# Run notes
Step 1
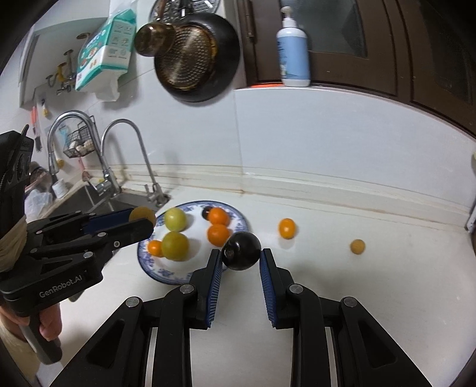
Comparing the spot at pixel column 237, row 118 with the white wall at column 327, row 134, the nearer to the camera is the white wall at column 327, row 134.
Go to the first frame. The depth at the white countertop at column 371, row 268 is 23.3 cm.
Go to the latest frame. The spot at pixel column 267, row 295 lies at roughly 8.8 cm from the camera.
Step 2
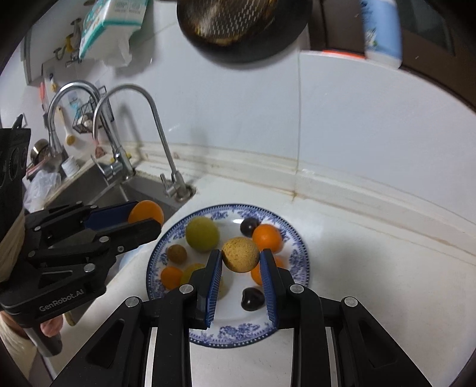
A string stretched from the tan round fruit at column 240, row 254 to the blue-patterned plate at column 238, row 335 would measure 11.4 cm.
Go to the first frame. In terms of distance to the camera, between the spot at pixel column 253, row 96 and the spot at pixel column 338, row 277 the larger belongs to the spot at pixel column 253, row 96.
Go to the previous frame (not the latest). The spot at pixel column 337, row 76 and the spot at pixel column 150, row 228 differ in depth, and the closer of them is the spot at pixel column 150, row 228.
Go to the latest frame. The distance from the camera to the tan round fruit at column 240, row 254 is 11.2 cm.
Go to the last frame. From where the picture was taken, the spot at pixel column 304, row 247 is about 22.7 cm away.
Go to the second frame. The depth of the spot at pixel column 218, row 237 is 25.4 cm.
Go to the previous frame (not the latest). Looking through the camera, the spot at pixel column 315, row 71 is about 29.6 cm away.
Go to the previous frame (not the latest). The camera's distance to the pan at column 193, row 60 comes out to 27.0 cm.
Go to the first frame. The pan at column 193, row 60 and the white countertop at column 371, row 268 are 50.0 cm apart.
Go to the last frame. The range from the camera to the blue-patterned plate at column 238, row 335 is 15.6 cm.
